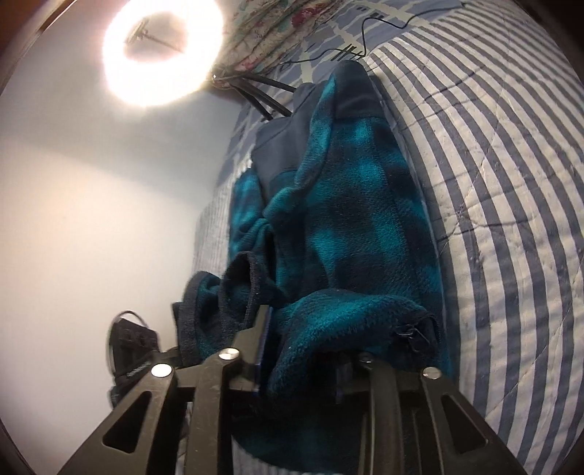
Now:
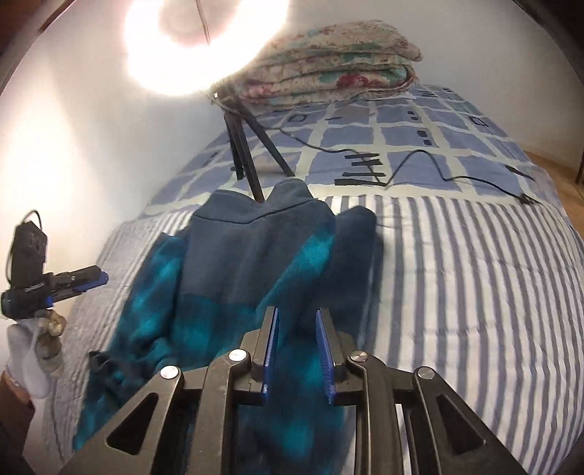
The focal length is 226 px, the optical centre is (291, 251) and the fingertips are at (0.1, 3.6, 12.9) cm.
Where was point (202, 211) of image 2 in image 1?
[256, 146]
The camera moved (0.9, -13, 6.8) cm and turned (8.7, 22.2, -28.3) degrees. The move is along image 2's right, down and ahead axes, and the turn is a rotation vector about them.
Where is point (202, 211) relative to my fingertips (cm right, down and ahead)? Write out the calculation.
In image 1: (256, 146)
Lens distortion: too large to triangulate
Depth ≈ 32.7 cm
Right of the camera ≈ -13.7 cm
Down from the camera ≈ -6.3 cm
From the fingertips = (right, down, depth) - fingertips = (-13.7, -6.3, 32.7) - (0.1, 3.6, 12.9) = (-13.8, -9.9, 19.8) cm
Is that point where the fingertips would close? no
